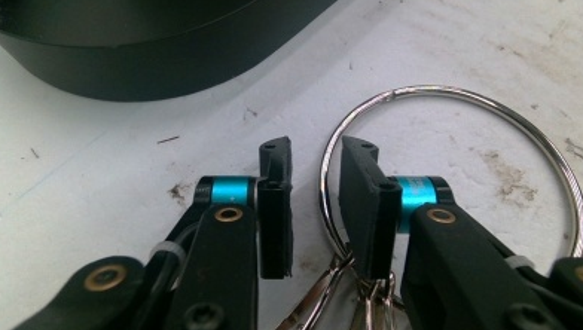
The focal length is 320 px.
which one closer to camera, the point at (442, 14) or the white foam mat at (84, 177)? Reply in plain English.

The white foam mat at (84, 177) sits closer.

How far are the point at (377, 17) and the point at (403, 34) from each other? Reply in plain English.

Close to 1.6 cm.

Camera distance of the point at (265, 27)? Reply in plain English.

Around 12.3 cm.

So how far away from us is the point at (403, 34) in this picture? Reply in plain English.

Roughly 14.4 cm from the viewpoint.

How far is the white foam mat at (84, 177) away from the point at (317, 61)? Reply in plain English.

Approximately 10.1 cm.

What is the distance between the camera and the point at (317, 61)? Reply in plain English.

It's roughly 13.7 cm from the lens.

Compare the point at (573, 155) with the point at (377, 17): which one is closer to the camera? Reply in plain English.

Looks like the point at (573, 155).

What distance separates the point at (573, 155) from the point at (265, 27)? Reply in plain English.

Straight line: 12.4 cm.

